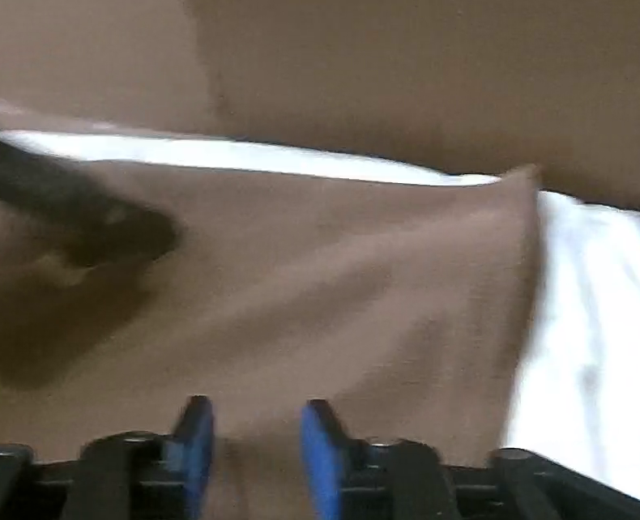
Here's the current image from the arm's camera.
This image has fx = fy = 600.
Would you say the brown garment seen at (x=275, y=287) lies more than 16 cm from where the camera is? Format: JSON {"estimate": true}
